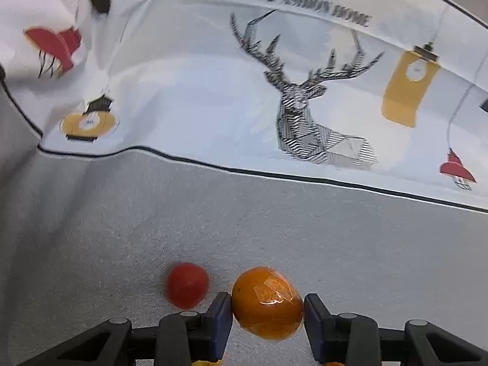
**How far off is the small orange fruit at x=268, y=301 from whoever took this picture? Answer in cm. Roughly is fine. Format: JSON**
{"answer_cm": 14}

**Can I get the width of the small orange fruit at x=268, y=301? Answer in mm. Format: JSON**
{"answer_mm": 37}

